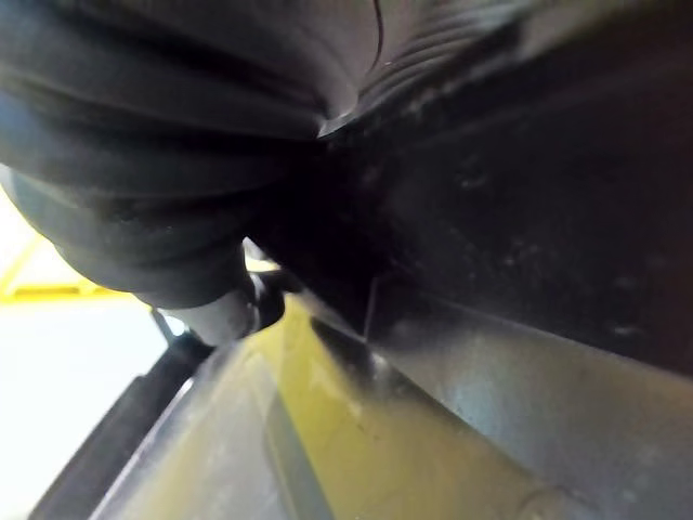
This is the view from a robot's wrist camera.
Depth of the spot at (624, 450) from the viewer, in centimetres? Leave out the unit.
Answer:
6.6
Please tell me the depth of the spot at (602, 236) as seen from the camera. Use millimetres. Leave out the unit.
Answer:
67
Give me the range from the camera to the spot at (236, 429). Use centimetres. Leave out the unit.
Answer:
11.2
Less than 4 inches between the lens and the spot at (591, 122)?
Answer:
yes
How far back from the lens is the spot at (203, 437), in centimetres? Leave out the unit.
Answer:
10.8
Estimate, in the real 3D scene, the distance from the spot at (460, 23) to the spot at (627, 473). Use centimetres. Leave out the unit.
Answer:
9.6
